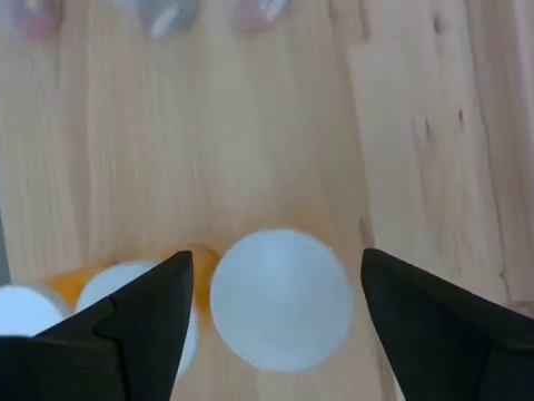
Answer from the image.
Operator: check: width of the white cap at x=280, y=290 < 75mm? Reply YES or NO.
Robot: YES
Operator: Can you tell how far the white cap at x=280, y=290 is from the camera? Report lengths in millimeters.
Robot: 112
